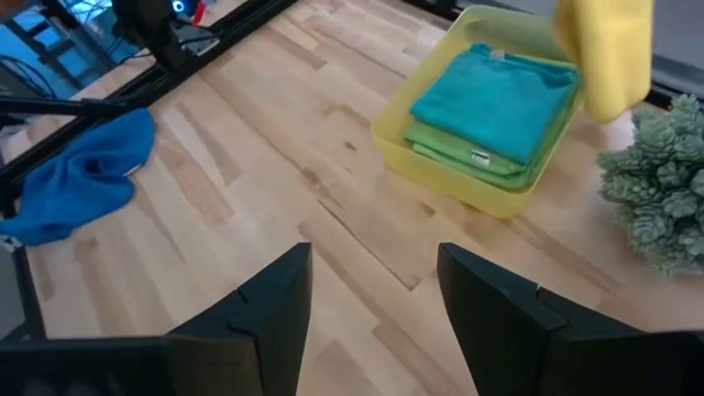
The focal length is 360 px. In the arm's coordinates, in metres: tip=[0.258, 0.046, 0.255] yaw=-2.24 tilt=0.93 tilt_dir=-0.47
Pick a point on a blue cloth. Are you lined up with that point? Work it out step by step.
Blue cloth: pixel (495, 99)
Spot straight below the gripper: (436, 362)
Error right in the image: about 0.109 m
Error up in the image: about 0.291 m
Image right, in the arm's axes = (cos(yaw), sin(yaw)) = (cos(-2.24), sin(-2.24)) = (-0.620, -0.784)
Image up, in the arm's axes = (-sin(yaw), cos(yaw)) = (0.784, -0.620)
Move = error right * image right + error up * image up = 0.109 * (-0.620, -0.784) + 0.291 * (0.784, -0.620) = (0.161, -0.266) m
Target = tip + move = (0.258, 0.046) + (0.161, -0.266) = (0.419, -0.220) m
Distance to move = sqrt(0.161^2 + (-0.266)^2) = 0.311 m
Lined up (within 0.02 m)? 0.311 >= 0.02, so no
